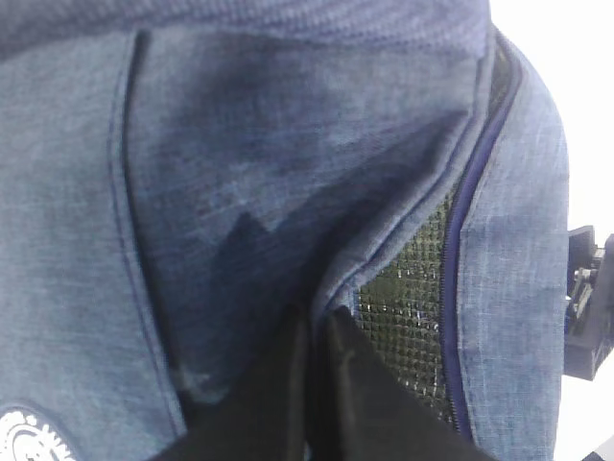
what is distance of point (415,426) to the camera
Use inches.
2.7 in from the camera.

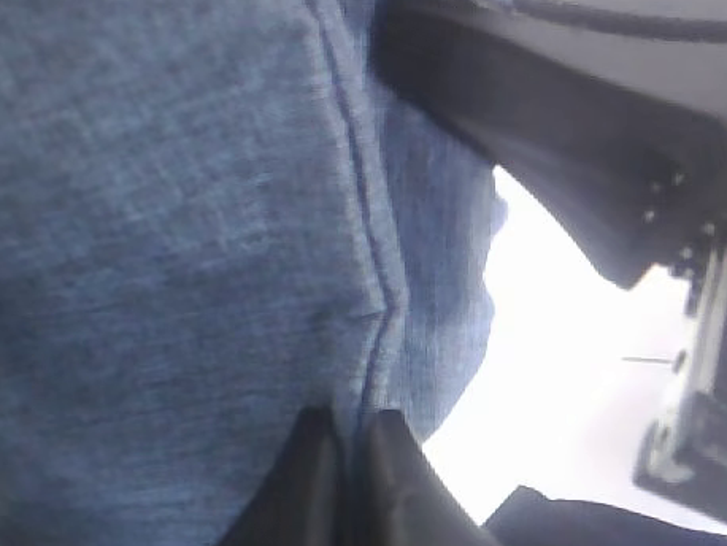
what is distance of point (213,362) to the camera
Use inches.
4.7 in from the camera.

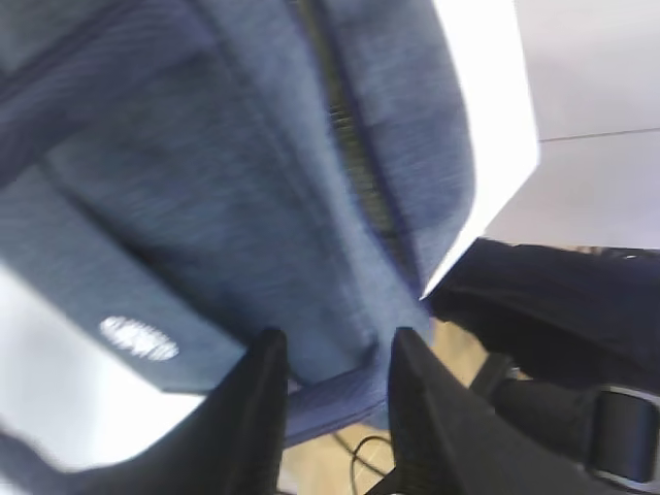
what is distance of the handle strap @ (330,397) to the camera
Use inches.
5.2 in from the camera.

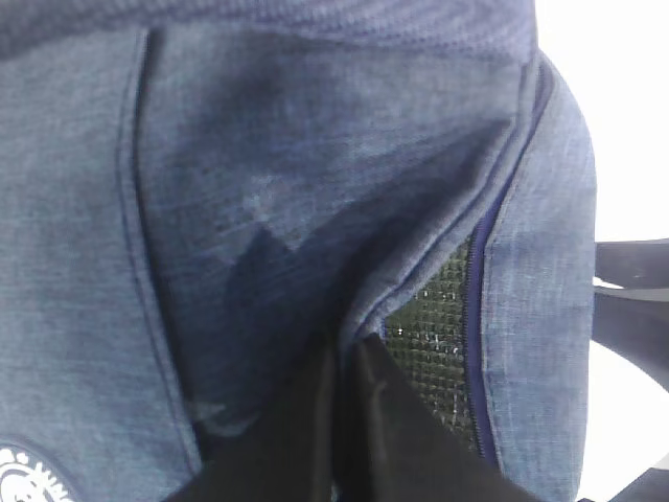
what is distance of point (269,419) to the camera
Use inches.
3.2 in from the camera.

